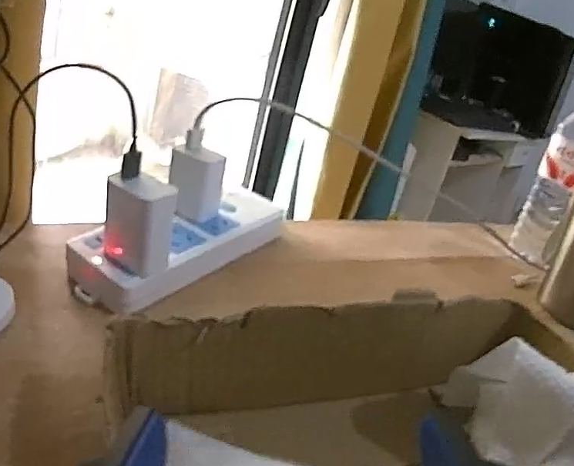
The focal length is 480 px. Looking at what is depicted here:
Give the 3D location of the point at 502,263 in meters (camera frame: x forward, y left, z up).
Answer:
(0.492, -0.242, -0.029)

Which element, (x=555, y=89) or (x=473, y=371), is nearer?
(x=473, y=371)

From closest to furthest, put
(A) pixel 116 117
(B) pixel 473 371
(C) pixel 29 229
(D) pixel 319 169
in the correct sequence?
(B) pixel 473 371 < (C) pixel 29 229 < (D) pixel 319 169 < (A) pixel 116 117

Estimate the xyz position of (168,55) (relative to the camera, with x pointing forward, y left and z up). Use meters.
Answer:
(1.611, 0.427, 0.661)

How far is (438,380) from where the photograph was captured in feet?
0.961

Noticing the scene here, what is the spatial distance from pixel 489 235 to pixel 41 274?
50.0 centimetres

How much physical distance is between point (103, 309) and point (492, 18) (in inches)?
74.28

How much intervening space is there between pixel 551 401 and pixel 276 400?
0.481ft

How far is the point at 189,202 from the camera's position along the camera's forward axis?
36.5cm

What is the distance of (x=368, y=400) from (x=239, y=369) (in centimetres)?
9.3

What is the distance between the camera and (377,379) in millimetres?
269

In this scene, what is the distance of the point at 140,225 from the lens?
27.6 cm

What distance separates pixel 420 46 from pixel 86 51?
119.7 cm

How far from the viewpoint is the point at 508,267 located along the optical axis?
48.7cm

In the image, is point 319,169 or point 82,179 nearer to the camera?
point 319,169

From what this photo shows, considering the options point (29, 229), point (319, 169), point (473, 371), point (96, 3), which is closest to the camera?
point (473, 371)

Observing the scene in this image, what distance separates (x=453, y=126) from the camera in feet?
3.992

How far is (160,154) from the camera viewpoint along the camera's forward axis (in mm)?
1962

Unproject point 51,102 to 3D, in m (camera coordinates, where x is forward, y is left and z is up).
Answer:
(1.650, 0.916, 0.538)

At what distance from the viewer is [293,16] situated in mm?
1116

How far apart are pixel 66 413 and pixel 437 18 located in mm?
1126

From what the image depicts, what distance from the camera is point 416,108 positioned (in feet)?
3.744

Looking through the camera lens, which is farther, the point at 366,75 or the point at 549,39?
the point at 549,39
